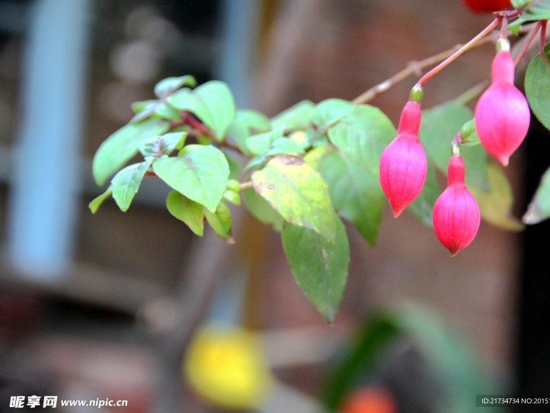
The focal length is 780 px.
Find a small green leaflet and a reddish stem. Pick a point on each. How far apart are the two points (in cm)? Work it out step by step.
Small green leaflet: pixel (318, 264), depth ≈ 26.8 cm
Reddish stem: pixel (459, 52), depth ≈ 23.4 cm
Offset in the image plane ≈ 7.8 cm
Depth offset = 26.8 − 23.4 = 3.4 cm
Distance = √(offset in the image plane² + depth offset²) = √(7.8² + 3.4²) = 8.5 cm
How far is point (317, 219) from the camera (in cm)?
24.5
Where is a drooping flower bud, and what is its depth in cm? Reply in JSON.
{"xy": [404, 161], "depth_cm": 23.0}
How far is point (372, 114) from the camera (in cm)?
28.9
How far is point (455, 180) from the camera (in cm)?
24.0
